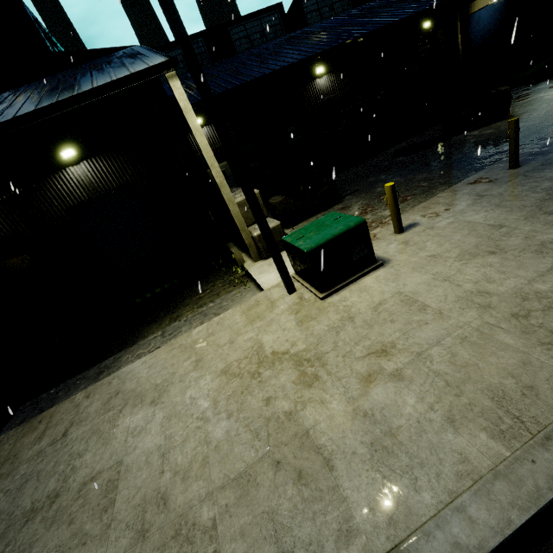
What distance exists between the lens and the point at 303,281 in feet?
20.2

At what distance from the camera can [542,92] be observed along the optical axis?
13.4 meters

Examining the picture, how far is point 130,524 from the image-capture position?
3.13 meters

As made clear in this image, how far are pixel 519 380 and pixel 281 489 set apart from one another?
8.87 feet

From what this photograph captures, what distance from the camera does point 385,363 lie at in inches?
144

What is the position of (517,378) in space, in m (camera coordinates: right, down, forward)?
(2.51, 1.06, 2.88)

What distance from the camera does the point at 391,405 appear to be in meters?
3.14

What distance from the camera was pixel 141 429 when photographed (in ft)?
14.2

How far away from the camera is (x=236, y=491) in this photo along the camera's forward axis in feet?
9.84

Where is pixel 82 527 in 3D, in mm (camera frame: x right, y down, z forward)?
(-2331, 3016, 3322)

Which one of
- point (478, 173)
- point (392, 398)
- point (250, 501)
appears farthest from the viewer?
point (478, 173)

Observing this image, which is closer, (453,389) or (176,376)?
(453,389)

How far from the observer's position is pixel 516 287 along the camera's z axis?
3.89 meters

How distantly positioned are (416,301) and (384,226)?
3.28m

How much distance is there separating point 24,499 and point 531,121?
56.4 ft

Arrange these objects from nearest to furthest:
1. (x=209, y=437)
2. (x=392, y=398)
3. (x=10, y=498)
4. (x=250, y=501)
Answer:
(x=250, y=501)
(x=392, y=398)
(x=209, y=437)
(x=10, y=498)

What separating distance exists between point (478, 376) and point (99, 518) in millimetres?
4729

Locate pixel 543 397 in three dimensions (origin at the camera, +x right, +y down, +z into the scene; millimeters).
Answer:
(2563, 1155, 2650)

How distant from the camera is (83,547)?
10.2 feet

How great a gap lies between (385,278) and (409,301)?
860 mm

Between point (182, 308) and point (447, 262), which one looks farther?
point (182, 308)

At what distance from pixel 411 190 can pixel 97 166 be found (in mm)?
12507

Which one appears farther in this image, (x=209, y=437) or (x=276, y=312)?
(x=276, y=312)
